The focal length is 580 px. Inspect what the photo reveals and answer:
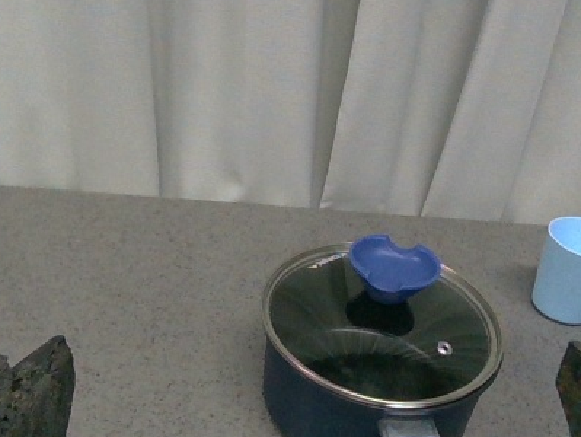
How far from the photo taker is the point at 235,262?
60.6cm

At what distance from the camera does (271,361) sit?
0.395m

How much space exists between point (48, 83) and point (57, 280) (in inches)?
9.02

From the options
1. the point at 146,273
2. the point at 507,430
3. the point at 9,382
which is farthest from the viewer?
the point at 146,273

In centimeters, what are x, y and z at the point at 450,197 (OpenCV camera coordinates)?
(19.1, -2.4, 71.1)

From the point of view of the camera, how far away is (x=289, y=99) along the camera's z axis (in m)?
0.640

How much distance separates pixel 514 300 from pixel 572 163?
7.98 inches

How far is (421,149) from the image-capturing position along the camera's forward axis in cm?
68.9

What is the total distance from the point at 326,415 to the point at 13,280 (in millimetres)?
351

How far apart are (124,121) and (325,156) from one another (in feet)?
0.766

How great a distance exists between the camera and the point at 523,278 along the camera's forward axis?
631 millimetres

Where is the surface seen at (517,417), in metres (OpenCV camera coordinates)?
(0.179, 0.157, 0.459)

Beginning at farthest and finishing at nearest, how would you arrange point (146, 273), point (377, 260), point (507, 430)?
point (146, 273) → point (507, 430) → point (377, 260)

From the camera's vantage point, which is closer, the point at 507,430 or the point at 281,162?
the point at 507,430

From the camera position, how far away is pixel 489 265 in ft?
2.124

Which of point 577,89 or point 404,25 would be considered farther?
point 577,89

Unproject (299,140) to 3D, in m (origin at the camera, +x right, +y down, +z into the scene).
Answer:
(0.009, -0.087, 0.666)

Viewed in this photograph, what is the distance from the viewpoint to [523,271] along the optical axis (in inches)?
25.26

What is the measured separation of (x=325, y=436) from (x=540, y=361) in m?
0.249

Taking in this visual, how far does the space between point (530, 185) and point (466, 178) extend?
8.4cm

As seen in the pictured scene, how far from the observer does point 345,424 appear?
35.8cm

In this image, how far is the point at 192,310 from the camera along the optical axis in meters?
0.531

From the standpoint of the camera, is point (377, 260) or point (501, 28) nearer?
point (377, 260)
